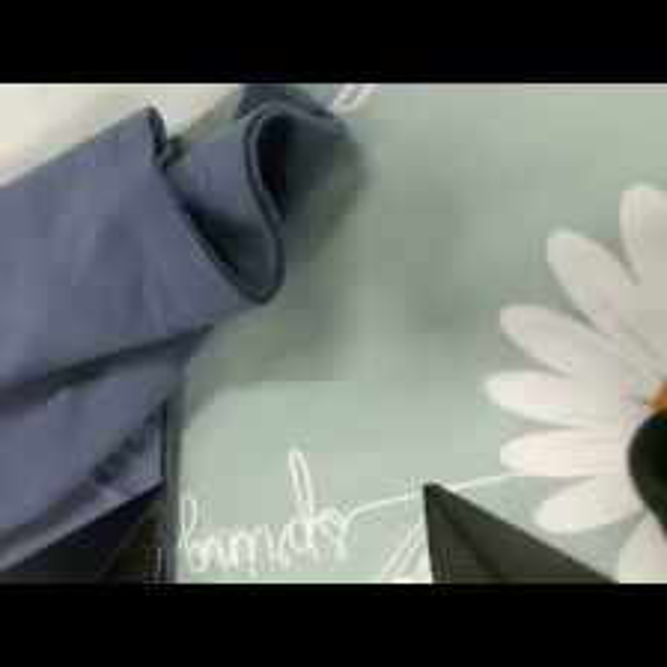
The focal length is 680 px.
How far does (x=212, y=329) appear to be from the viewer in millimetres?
248

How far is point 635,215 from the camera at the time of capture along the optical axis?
16.2cm

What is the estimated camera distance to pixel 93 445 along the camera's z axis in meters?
0.294

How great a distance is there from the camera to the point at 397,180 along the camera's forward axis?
0.189m

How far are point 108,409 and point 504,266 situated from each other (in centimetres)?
17.0

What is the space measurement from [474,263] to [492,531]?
7.3 centimetres

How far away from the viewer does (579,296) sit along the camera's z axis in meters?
0.176

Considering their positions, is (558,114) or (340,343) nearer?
(558,114)

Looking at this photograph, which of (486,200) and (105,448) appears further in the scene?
(105,448)

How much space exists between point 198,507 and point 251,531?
0.092ft

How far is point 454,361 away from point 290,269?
0.060 m

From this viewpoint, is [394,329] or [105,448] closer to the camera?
[394,329]

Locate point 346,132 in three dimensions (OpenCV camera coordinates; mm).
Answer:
(16, -67, 191)

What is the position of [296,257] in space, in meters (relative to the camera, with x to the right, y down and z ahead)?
(0.002, -0.036, 0.217)

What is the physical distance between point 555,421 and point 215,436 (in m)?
0.131

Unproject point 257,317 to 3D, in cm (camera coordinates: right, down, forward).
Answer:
(-1.1, -1.8, 23.6)

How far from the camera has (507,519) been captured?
214 mm

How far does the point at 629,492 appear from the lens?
190mm

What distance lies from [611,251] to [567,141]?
1.14 inches

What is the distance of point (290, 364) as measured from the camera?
23.7cm

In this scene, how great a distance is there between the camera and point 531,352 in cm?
18.9
